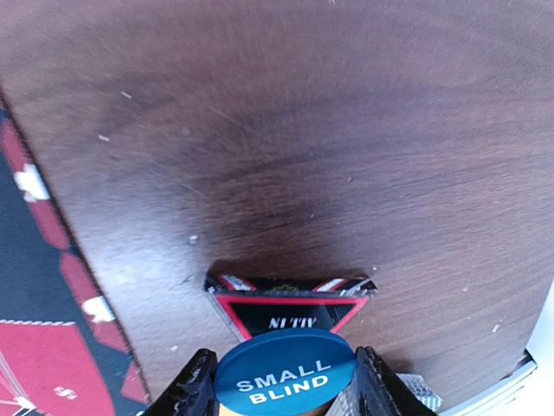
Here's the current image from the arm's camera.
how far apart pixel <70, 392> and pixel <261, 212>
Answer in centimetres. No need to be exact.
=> 17
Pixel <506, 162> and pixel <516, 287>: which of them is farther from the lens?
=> pixel <516, 287>
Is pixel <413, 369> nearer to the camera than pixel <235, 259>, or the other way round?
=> pixel <235, 259>
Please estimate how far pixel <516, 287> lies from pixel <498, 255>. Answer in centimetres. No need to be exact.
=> 5
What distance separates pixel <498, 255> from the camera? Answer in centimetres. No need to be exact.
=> 13
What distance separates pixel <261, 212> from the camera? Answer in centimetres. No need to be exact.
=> 10
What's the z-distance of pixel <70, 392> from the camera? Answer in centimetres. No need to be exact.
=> 12
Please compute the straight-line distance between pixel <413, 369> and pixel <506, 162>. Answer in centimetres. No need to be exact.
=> 14
